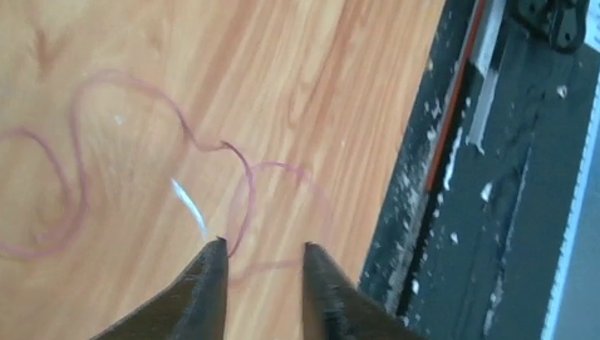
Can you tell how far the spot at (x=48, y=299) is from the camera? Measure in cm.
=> Estimated at 23.5 centimeters.
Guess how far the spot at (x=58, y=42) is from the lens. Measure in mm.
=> It's roughly 249 millimeters from the lens.
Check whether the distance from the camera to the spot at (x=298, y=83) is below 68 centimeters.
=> Yes.
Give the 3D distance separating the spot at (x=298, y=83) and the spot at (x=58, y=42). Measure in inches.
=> 5.0 inches
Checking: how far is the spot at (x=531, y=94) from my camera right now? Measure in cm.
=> Approximately 40.1 centimeters.
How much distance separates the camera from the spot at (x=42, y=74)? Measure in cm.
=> Depth: 24.3 centimeters.
